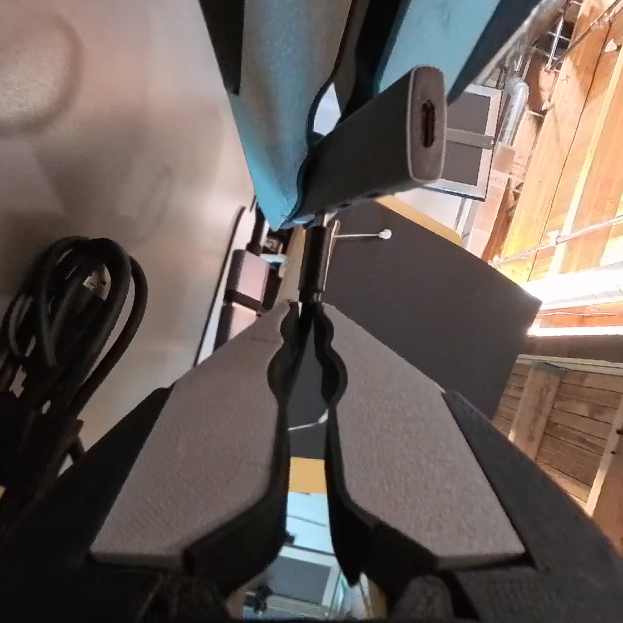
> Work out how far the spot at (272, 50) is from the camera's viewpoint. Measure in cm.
11.2 cm.
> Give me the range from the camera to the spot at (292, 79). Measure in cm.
11.8 cm.
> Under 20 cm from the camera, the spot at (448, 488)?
Yes.
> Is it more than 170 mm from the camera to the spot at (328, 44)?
No.
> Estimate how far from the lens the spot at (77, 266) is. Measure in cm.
15.5 cm.
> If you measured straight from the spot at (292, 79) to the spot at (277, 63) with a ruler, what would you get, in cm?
0.6 cm.
